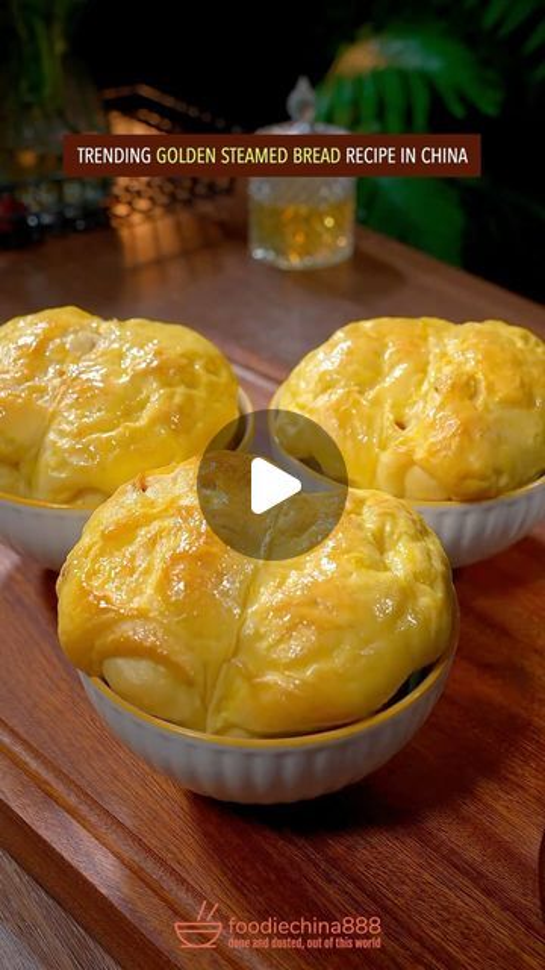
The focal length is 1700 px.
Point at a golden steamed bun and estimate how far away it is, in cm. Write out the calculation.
Location: (252, 611)
Opposite edges: (61, 599), (451, 620)
Size in pixels = sqrt((451 - 61)^2 + (620 - 599)^2) = 391 px
Physical size ≈ 12.9 cm
Depth = focal length * physical size / size in pixels = 1700 * 12.9 / 391 = 56.1 cm
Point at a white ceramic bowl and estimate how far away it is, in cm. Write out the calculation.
Location: (271, 757)
Opposite edges: (123, 741), (423, 723)
Size in pixels = sqrt((423 - 123)^2 + (741 - 723)^2) = 301 px
Physical size ≈ 9.9 cm
Depth = focal length * physical size / size in pixels = 1700 * 9.9 / 301 = 55.9 cm
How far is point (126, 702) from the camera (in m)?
0.561
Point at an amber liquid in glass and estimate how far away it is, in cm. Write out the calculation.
Location: (302, 228)
Opposite edges: (250, 231), (353, 225)
Size in pixels = sqrt((353 - 250)^2 + (231 - 225)^2) = 103 px
Physical size ≈ 6.3 cm
Depth = focal length * physical size / size in pixels = 1700 * 6.3 / 103 = 104.0 cm
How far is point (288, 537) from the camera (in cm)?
58.0
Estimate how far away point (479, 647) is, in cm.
68.2
